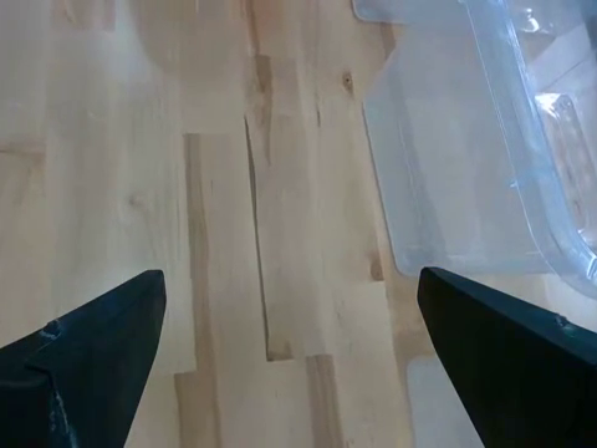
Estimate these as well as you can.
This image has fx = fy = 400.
(1) Please tell me the depth of pixel 107,273 as seen from the camera.
Solution: 0.239 metres.
(2) what depth is pixel 228,77 at
Solution: 0.292 metres.
(3) is the camera less than 0.31 metres away from pixel 208,320
Solution: Yes.
(4) how far apart pixel 228,77 and pixel 1,299
Solution: 0.206 metres.
(5) Assess if pixel 350,37 is at a larger distance from the camera than pixel 1,299.
Solution: Yes.
(6) farther from camera: pixel 462,337 than pixel 37,349?
Solution: Yes.
